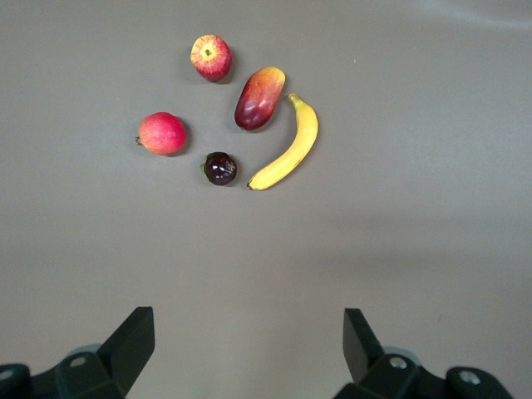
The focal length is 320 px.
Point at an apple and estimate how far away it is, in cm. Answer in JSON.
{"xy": [211, 56], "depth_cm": 54.3}
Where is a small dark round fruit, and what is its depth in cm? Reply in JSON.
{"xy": [219, 168], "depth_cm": 57.0}
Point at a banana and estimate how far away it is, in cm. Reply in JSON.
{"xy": [272, 174], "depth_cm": 58.2}
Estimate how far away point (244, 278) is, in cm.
64.0
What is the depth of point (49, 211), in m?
0.636
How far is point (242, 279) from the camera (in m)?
0.641
